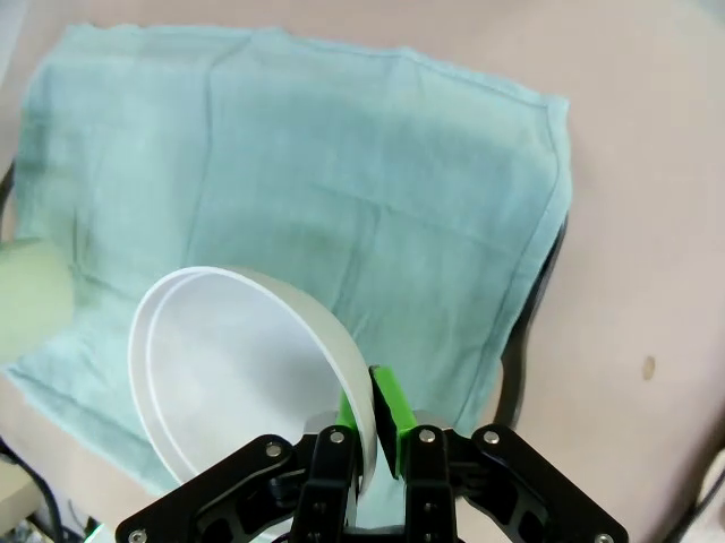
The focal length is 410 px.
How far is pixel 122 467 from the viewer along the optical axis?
259 mm

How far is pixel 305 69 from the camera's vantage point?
0.207 m

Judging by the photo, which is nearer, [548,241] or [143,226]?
[548,241]

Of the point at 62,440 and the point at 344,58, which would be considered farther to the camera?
the point at 62,440

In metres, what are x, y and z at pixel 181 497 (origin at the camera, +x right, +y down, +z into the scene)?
(-0.044, 0.052, 0.082)

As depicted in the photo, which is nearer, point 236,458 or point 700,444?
point 236,458

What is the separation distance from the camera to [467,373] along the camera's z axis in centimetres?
22.2

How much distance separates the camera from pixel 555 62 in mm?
195

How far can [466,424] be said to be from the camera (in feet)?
0.730

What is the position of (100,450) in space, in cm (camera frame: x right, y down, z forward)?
(-21.5, 13.7, 26.2)

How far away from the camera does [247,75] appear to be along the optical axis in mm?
202

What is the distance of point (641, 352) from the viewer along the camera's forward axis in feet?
0.690

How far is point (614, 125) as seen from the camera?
0.638 feet

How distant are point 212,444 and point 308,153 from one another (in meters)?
0.159

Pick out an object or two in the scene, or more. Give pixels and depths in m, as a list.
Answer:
- bowl (244, 379): 0.179 m
- mat (341, 182): 0.216 m

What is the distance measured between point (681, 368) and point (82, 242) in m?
0.427

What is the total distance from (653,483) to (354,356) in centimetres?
25.8

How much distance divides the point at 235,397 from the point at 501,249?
5.88 inches
